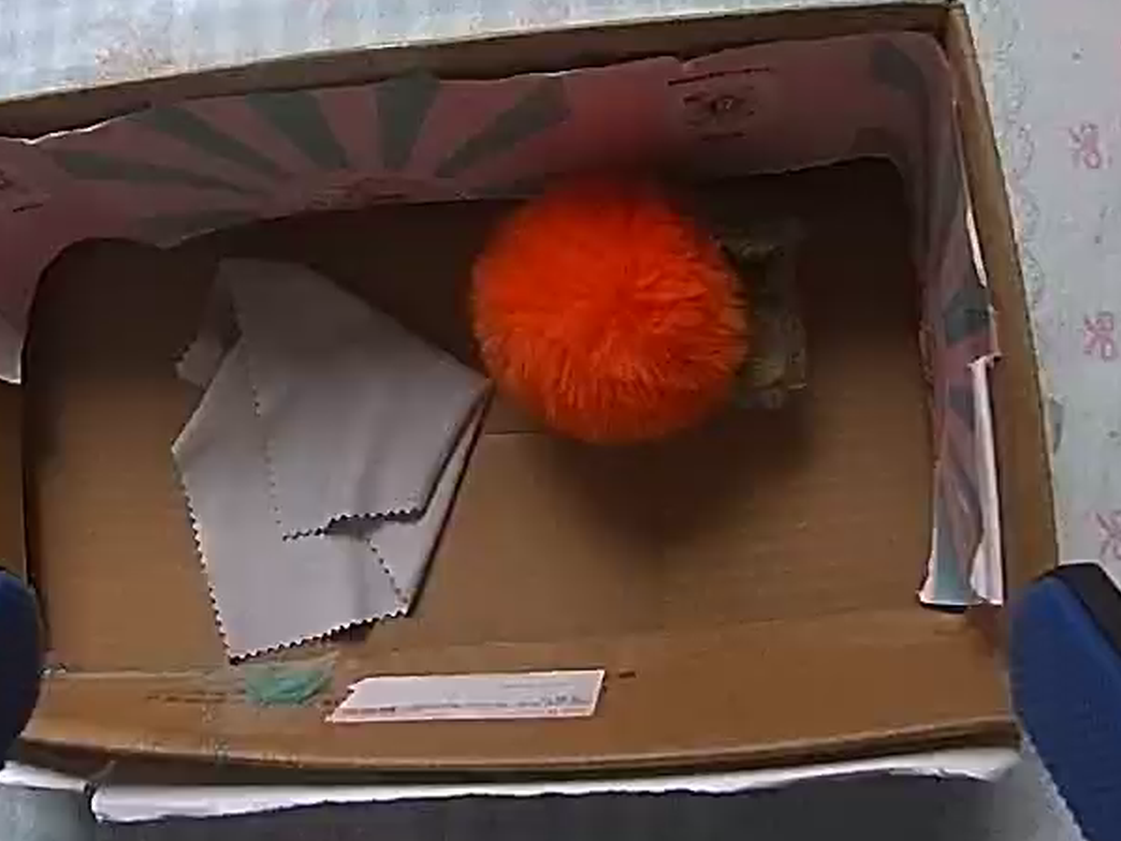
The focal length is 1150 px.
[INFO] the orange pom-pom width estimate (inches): 3.0
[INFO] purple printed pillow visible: N
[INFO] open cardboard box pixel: (515, 716)
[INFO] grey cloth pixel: (330, 469)
